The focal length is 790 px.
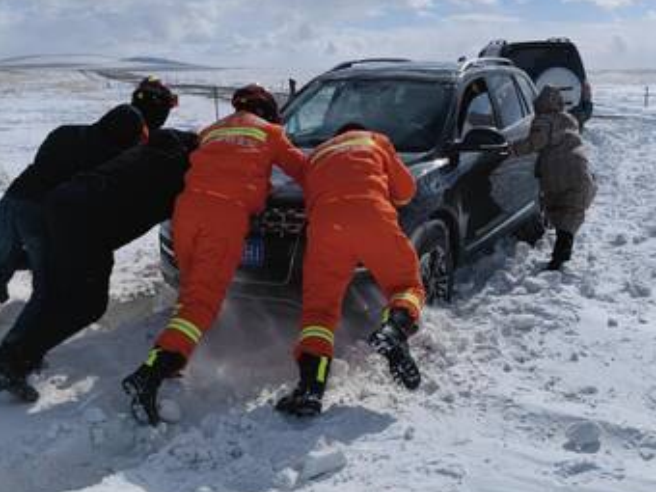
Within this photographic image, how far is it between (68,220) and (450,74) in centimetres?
331

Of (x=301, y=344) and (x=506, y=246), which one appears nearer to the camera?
(x=301, y=344)

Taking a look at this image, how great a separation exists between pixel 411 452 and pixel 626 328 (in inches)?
82.5

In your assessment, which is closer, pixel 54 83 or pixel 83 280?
pixel 83 280

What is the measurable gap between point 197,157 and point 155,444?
1552mm

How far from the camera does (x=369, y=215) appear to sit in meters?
4.16

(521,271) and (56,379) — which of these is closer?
(56,379)

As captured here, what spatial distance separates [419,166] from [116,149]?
194cm

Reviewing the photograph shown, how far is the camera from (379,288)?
4716 millimetres

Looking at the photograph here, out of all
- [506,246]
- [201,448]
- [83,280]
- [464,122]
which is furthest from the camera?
[506,246]

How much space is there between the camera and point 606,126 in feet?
65.4

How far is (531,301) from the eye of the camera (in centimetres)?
541

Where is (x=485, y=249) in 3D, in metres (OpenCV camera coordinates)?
(1.23, 0.03, 6.14)

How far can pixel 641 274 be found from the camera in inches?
241

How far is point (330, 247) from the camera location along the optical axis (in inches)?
163

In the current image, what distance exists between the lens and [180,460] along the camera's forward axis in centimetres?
357

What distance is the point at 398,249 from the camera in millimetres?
4228

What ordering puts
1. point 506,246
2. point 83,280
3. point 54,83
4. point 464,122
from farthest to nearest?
point 54,83 > point 506,246 > point 464,122 > point 83,280

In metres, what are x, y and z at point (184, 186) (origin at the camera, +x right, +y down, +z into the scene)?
(-0.83, -0.35, 4.61)

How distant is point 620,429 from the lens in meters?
3.64

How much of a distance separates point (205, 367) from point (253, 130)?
1373mm

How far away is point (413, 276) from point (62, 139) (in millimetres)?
2165

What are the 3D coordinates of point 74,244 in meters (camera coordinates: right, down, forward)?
(-1.33, -0.02, 4.22)
